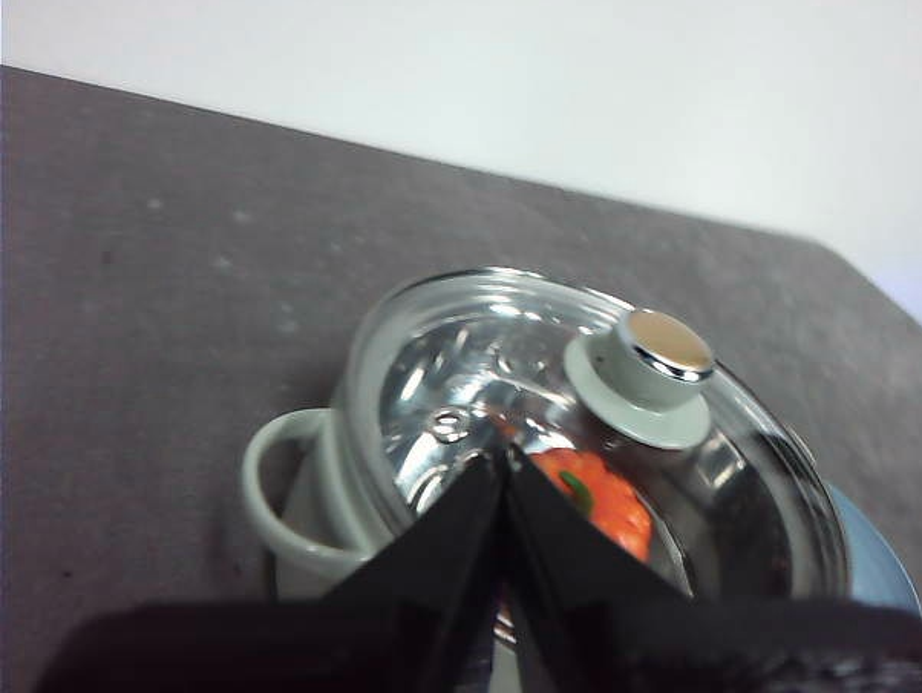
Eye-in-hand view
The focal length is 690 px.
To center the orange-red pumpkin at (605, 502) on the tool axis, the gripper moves 5 cm right and 12 cm down.
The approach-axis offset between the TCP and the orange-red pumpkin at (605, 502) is 17 cm.
